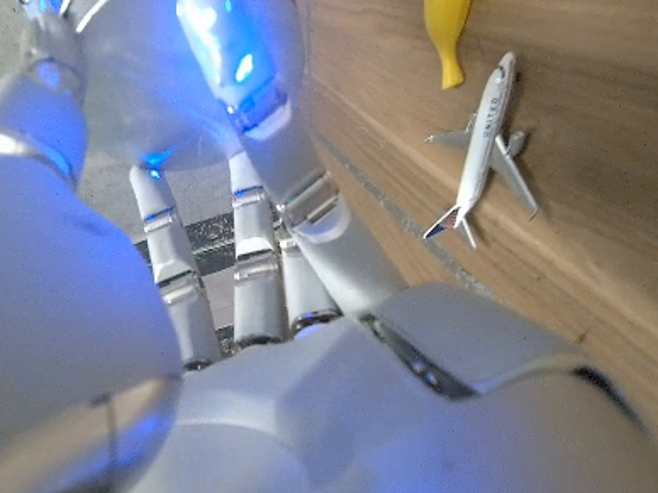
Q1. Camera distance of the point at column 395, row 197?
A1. 462 millimeters

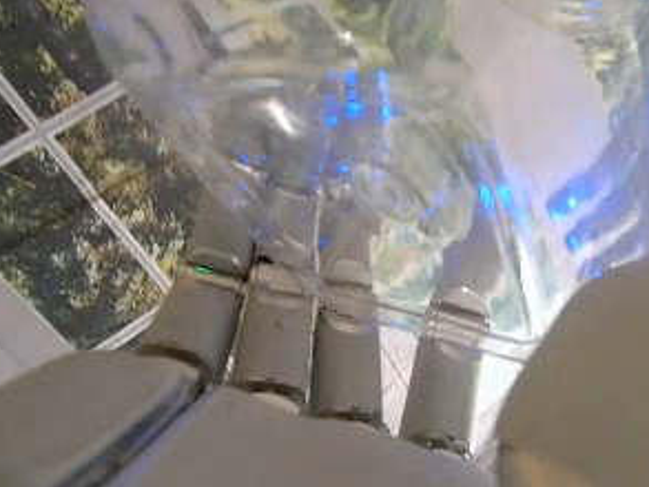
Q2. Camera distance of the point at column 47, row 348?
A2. 613 millimeters

